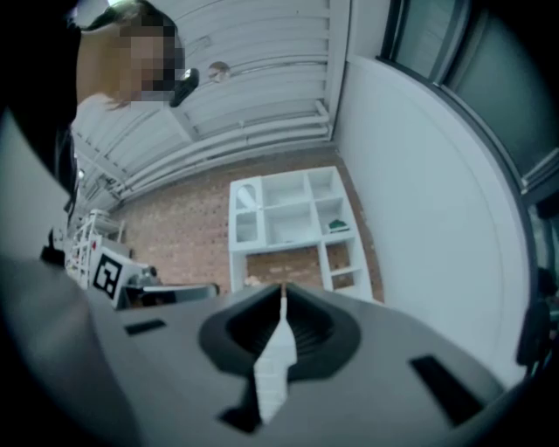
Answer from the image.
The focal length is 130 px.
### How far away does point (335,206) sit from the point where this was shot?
Approximately 118.9 cm.

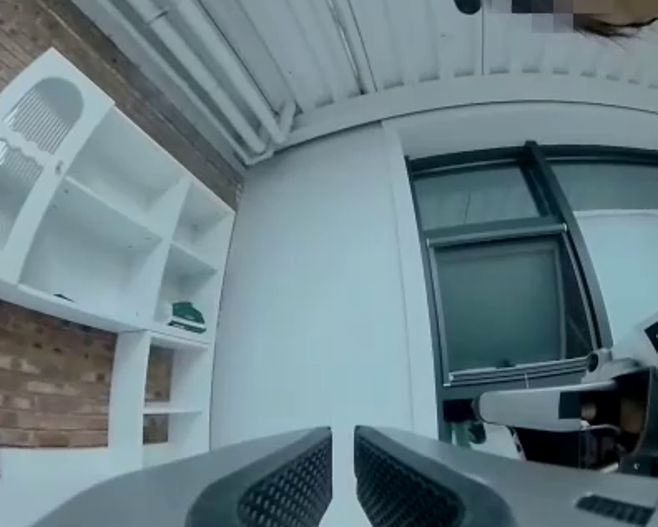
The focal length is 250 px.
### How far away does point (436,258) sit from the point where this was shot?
Approximately 143.8 cm.

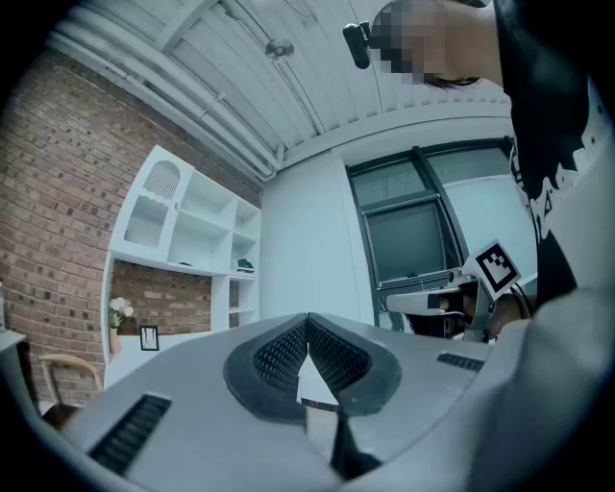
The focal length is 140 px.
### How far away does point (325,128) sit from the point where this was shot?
Approximately 150.9 cm.

